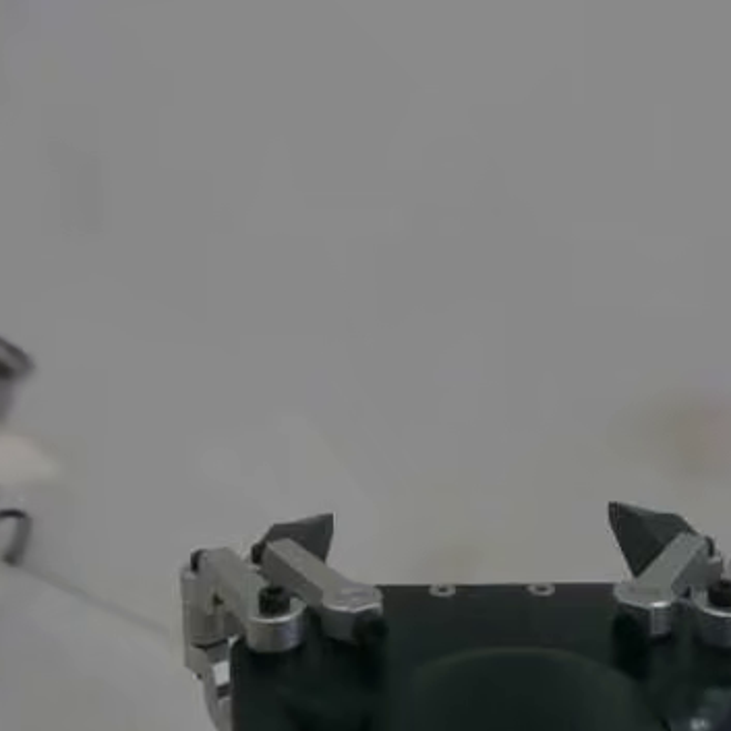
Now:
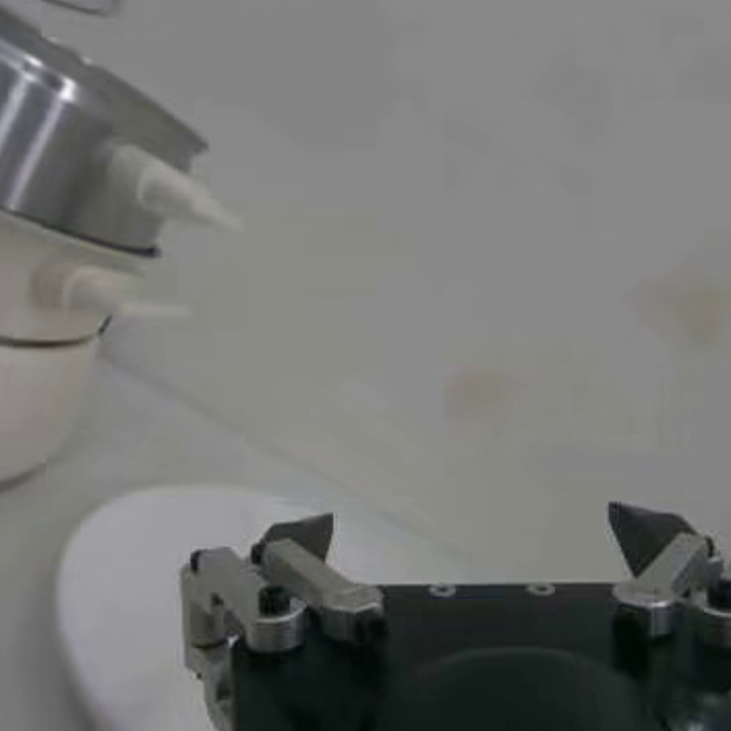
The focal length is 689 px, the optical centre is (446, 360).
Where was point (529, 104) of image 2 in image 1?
[454, 228]
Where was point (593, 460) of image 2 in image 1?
hidden
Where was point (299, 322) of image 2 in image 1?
[234, 503]
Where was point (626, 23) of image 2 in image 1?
[549, 125]
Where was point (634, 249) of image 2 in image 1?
[600, 372]
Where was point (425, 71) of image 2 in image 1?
[337, 210]
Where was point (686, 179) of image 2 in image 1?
[647, 284]
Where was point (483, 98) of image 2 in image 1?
[403, 229]
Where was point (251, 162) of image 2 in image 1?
[165, 334]
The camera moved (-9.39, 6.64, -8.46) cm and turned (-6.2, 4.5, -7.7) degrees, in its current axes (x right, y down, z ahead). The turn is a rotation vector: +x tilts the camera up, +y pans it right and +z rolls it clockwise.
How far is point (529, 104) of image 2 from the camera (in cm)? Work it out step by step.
In image 1: (454, 228)
Lens distortion: small
Without the rotation = (454, 228) rotated by (6.2, -4.5, 7.7) degrees = (423, 147)
Disparity in x = 423 − 529 = -106 px
Pixels from centre = 423 − 446 = -23 px
Depth = (focal length × move right − pixels from centre × move ahead) / disparity = (689 × (-9.39) − (-23) × (-8.46)) / (-106) = (-6469.71 − 194.58) / (-106) = -6664.29 / (-106) = 62.9 cm
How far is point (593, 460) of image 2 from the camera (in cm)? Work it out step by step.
In image 1: hidden, so can't triangulate
Depth by eye ≈ 66.1 cm
